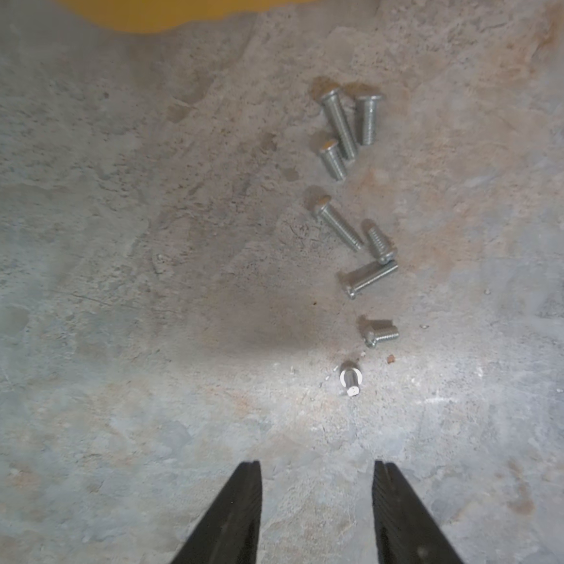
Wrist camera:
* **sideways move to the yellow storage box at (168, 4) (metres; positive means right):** -0.050
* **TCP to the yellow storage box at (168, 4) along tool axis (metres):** 0.071
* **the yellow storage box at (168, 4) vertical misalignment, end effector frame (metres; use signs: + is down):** -0.117
